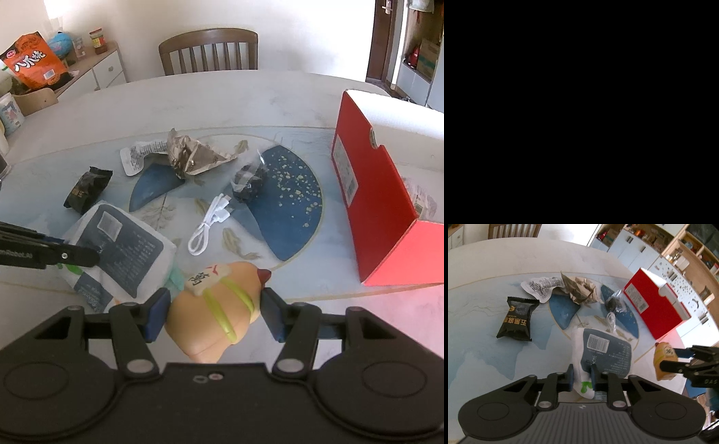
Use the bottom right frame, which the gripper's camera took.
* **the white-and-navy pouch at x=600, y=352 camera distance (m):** 0.17
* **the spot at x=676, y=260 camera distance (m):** 1.43
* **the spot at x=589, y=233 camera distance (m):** 1.03
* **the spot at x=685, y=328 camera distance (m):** 1.51
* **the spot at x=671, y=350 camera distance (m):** 0.18
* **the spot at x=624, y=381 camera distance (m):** 0.09
